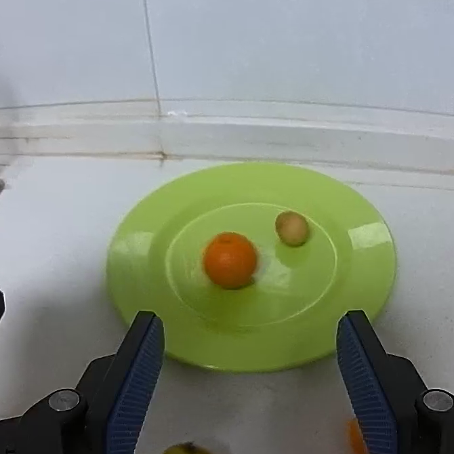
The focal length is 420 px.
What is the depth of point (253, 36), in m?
0.376
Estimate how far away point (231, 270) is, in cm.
28.5
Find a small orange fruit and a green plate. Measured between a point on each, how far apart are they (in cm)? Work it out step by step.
Small orange fruit: at (230, 260), depth ≈ 28.5 cm
Green plate: at (272, 324), depth ≈ 27.3 cm
Gap across the image ≈ 5.0 cm
Depth gap = 28.5 - 27.3 = 1.2 cm
Distance = √(gap across the image² + depth gap²) = √(5.0² + 1.2²) = 5.1 cm
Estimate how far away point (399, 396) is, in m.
0.077
